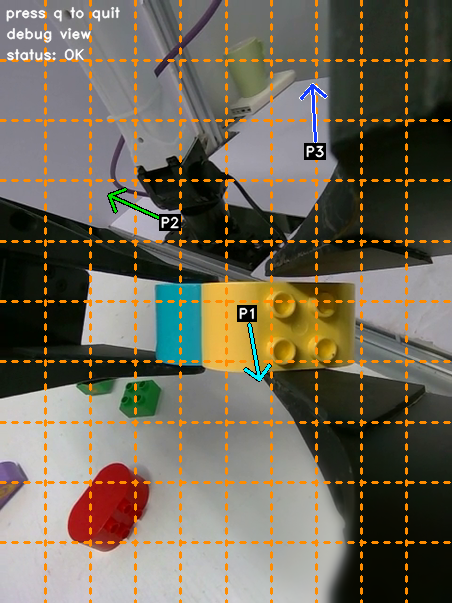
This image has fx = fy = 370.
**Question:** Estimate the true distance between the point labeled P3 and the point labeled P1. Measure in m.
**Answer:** My estimate is 0.806 meters.

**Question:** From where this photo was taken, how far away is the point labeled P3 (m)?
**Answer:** It's roughly 0.872 meters from the lens.

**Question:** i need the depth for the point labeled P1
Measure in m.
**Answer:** Maybe 0.360 meters.

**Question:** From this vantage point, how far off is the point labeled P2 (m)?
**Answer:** About 0.715 meters.

